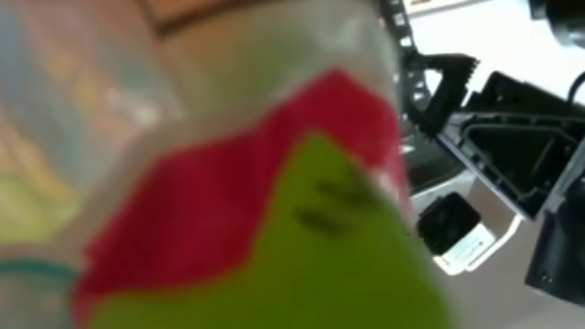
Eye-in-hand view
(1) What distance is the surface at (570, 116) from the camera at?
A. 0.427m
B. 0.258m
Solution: B.
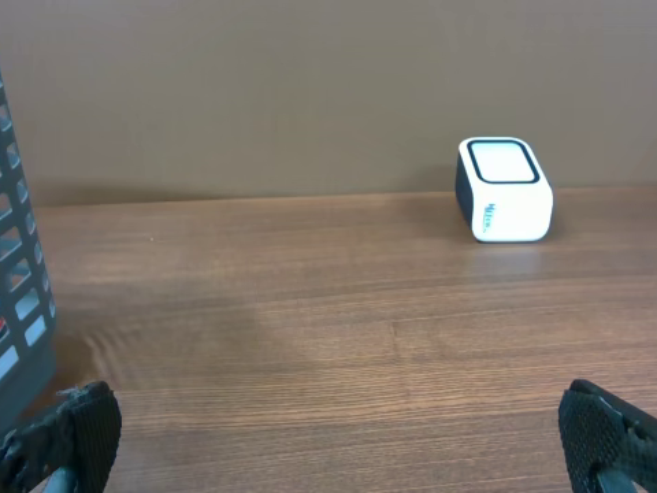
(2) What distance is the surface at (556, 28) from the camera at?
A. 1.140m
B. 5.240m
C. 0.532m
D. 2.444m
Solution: C.
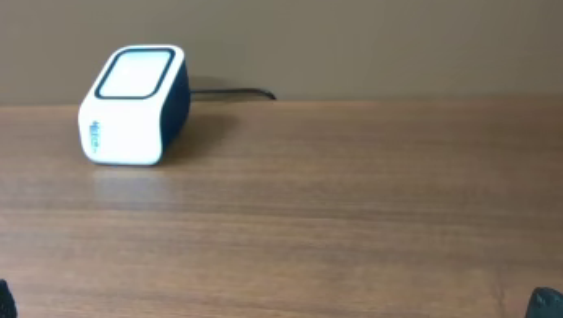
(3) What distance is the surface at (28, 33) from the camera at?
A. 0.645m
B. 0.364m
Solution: A.
